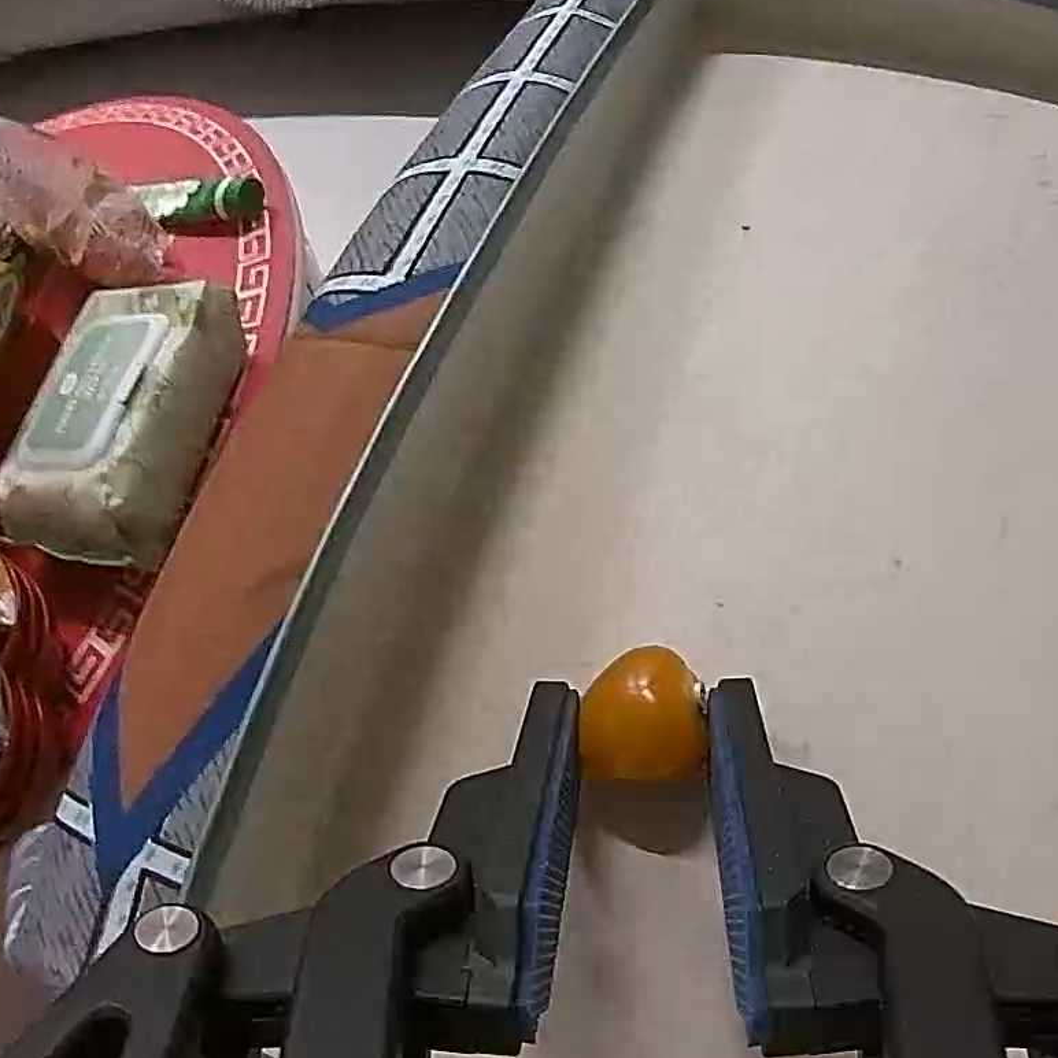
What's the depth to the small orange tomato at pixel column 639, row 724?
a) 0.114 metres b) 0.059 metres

a) 0.114 metres

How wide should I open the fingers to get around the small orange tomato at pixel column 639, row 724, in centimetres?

1.8 centimetres

